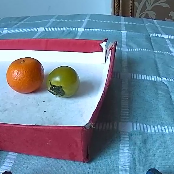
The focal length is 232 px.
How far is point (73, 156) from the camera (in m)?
0.170
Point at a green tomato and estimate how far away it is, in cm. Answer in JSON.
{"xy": [63, 81], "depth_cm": 23.0}
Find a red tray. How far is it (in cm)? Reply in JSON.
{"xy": [20, 134], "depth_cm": 16.2}
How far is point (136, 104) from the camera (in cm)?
23.4
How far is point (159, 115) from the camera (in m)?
0.218
